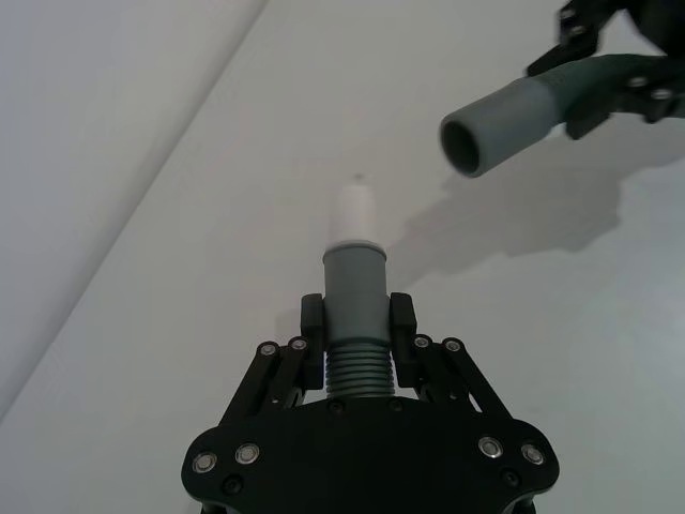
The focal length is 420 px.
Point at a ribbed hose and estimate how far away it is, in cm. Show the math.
Position in the image: (358, 366)
Endpoints: (326, 369), (391, 369)
Apparent size = 391 − 326 = 65 px
Physical size ≈ 2.2 cm
Depth = focal length × physical size / apparent size = 420 × 2.2 / 65 = 14.2 cm
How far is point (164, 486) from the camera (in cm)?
20.3
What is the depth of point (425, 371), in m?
0.141
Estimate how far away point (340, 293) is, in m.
0.154
